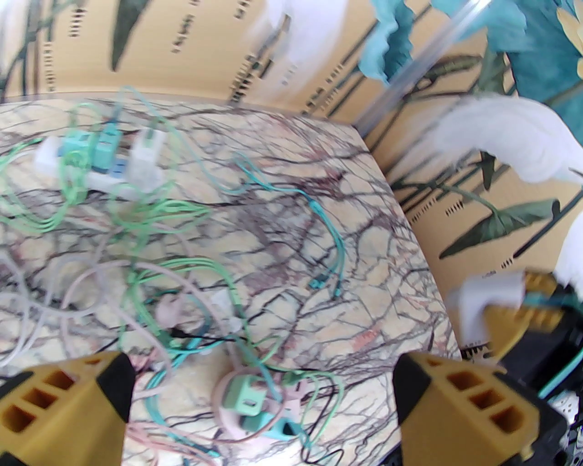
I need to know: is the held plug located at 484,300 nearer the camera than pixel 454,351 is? yes
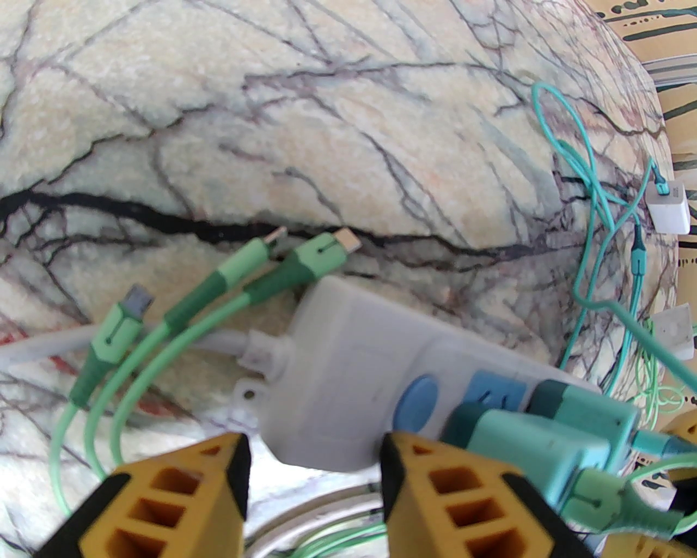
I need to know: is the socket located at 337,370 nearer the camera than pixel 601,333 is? yes
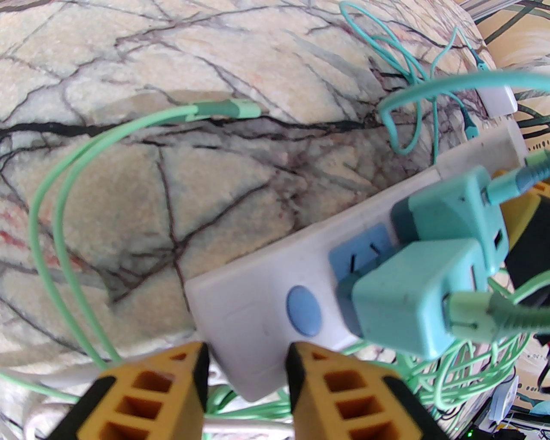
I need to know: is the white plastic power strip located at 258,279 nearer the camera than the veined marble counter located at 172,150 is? yes
